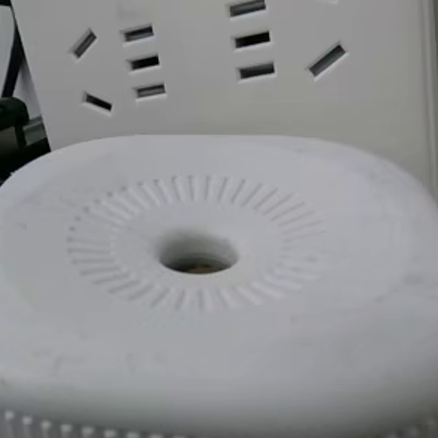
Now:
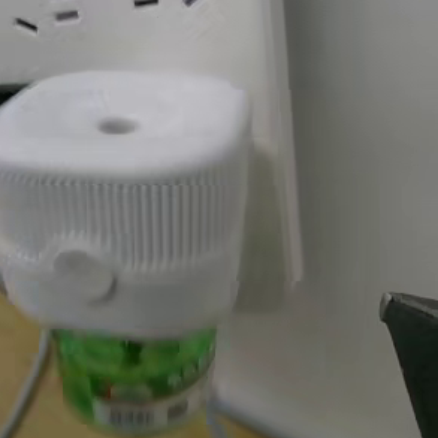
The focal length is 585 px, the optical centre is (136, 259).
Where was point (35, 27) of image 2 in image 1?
[109, 105]
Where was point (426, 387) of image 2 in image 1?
on the gripper
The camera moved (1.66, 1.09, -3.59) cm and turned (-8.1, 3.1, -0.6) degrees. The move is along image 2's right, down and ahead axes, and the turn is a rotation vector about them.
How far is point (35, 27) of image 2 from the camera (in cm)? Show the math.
In image 1: (109, 105)
Lens distortion: small
Without the rotation = (109, 105) rotated by (8.1, -3.1, 0.6) degrees = (77, 11)
Disparity in x = 77 - 35 = 42 px
Pixels from centre = 77 - 136 = -59 px
Depth = (focal length * move right - pixels from centre * move ahead) / disparity = (585 * 1.66 - (-59) * (-3.59)) / 42 = (971.1 - 211.81) / 42 = 759.29 / 42 = 18.1 cm
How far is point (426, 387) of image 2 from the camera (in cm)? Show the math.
In image 1: it moves with the camera, so can't triangulate
Depth by eye: about 9.0 cm
